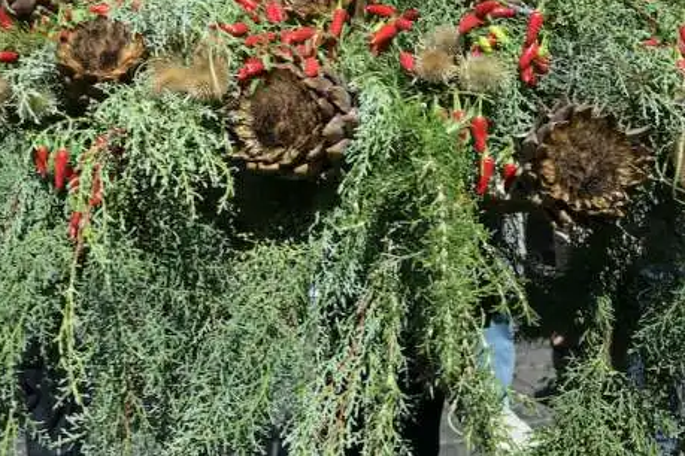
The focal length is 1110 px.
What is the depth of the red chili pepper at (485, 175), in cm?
172.2
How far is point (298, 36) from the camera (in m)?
1.812
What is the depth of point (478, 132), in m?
1.729
